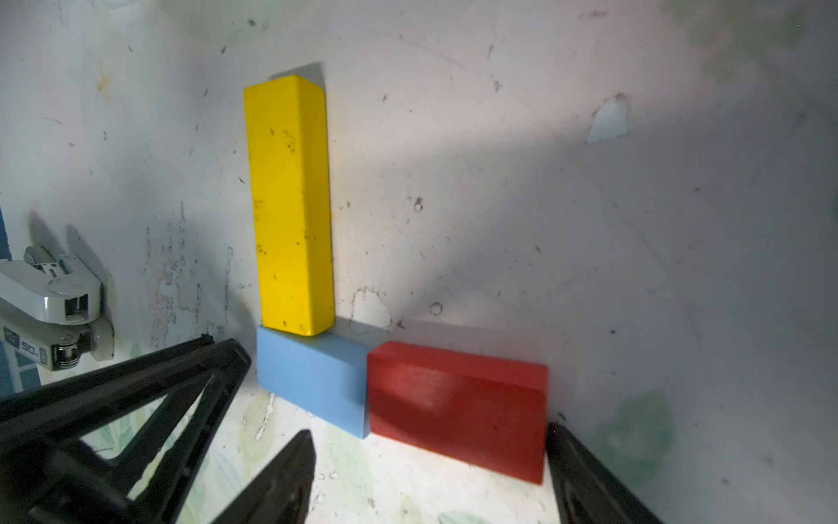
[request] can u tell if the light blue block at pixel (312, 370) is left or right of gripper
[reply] left
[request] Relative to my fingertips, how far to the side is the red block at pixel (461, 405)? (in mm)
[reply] right: 12 mm
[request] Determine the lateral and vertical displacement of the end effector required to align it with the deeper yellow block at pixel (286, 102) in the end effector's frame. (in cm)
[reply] left: 4.9 cm / up: 9.0 cm
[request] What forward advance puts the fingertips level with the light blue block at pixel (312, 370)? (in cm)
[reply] ~2.5 cm
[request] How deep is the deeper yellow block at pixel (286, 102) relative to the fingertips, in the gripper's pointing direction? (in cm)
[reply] ~5.5 cm
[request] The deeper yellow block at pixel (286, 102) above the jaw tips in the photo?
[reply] yes
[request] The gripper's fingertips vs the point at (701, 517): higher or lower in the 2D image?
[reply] higher
